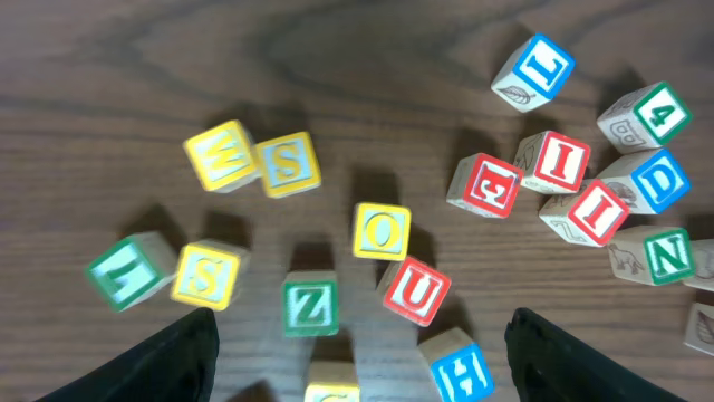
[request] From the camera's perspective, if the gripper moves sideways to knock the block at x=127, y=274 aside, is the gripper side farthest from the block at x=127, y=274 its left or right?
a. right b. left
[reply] a
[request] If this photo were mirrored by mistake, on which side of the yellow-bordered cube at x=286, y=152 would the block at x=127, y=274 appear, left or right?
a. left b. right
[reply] b
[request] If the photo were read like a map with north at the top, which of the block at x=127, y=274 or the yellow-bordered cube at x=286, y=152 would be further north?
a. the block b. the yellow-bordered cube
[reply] b
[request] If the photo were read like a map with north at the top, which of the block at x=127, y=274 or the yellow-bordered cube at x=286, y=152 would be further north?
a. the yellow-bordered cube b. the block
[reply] a
